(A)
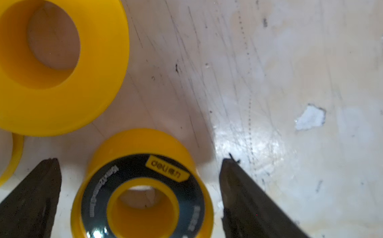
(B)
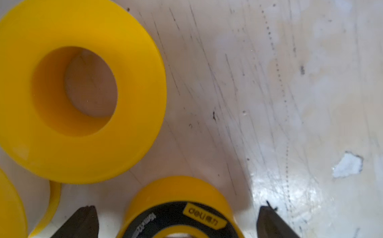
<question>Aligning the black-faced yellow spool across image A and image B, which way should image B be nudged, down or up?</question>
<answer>Up.</answer>
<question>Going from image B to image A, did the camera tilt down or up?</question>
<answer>Down.</answer>
